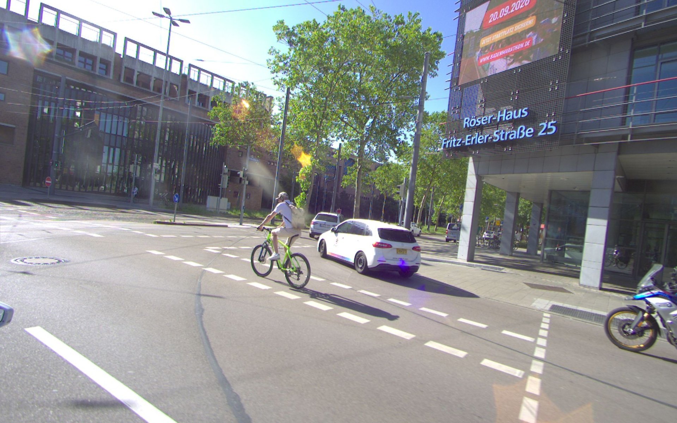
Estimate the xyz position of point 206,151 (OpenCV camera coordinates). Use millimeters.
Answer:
(-20201, -10214, 52726)

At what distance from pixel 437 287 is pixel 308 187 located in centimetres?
1825

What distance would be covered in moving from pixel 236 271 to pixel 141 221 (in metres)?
11.6

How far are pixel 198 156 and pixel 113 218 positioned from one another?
36.9m

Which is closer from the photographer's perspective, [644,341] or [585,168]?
[644,341]

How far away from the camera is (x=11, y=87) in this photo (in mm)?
37582

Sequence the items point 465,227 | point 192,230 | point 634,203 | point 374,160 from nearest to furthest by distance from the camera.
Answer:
point 192,230, point 465,227, point 634,203, point 374,160

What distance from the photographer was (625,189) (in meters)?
15.2

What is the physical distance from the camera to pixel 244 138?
3879 cm

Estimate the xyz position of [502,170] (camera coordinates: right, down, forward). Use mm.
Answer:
(6998, -2074, 14938)

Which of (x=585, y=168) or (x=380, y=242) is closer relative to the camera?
(x=380, y=242)

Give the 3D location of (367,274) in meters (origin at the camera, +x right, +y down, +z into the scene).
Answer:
(0.78, 1.41, 9.66)

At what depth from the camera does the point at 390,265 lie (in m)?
9.37

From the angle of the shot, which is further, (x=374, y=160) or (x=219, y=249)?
(x=374, y=160)

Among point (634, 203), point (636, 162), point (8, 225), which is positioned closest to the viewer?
point (8, 225)

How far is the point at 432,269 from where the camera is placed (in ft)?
42.5

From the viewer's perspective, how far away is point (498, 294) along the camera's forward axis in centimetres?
966

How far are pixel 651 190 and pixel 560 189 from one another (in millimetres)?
3269

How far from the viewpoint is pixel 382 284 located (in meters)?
8.91

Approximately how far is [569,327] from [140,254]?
9515 millimetres

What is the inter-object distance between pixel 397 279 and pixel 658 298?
5.84 metres

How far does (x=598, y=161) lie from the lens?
1194cm

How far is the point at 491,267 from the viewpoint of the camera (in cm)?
1505
